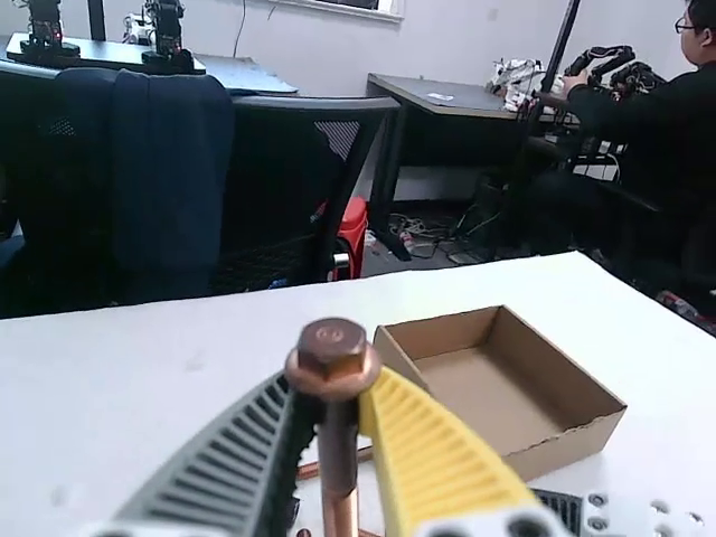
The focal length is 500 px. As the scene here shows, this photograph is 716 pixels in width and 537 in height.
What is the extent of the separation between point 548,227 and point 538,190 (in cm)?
18.3

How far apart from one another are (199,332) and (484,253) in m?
2.54

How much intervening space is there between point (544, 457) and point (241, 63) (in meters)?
2.16

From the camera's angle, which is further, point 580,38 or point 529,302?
point 580,38

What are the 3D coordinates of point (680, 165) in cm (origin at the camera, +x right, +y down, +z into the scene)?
(102.3, -33.4, 160.9)

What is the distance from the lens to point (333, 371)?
0.10 metres

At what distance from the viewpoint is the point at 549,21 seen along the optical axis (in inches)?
108.52

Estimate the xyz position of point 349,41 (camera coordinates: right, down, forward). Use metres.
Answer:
(-0.045, -1.102, 2.446)

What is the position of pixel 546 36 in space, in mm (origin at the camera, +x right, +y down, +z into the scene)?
(1034, -1288, 2794)

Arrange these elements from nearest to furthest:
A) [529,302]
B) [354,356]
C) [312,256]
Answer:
[354,356] → [529,302] → [312,256]

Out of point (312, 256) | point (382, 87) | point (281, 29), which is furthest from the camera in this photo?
point (382, 87)

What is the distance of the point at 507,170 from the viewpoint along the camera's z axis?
2.94 meters

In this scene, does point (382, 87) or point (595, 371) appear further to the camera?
point (382, 87)

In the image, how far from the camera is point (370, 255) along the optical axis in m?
2.66

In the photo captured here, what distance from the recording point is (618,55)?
2.05 m

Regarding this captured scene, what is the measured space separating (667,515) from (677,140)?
175.1 cm

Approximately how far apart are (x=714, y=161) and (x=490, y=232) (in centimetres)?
142.1

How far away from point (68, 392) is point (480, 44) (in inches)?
109.73

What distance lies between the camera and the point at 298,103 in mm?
619

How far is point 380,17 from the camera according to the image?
2.44m

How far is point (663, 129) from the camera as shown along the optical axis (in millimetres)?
1588

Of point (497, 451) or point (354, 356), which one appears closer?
point (354, 356)

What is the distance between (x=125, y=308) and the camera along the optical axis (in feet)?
1.66
